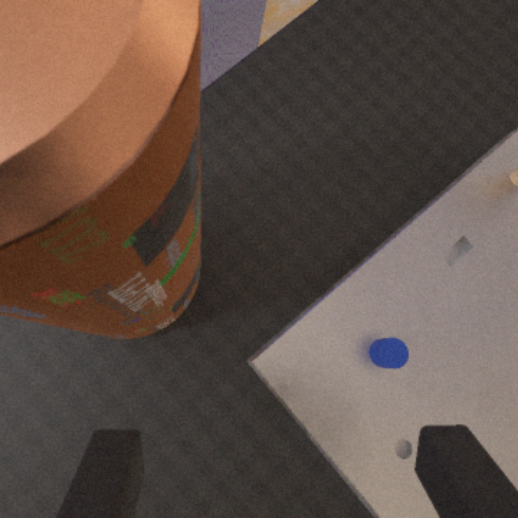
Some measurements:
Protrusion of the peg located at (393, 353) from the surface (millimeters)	8
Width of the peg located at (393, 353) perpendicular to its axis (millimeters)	10
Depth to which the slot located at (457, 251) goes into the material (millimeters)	5
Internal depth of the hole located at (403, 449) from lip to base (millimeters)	4
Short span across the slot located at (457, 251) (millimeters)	5
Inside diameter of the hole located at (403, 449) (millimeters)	6
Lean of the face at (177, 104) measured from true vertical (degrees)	2
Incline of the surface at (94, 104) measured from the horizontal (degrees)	44
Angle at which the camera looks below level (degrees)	75
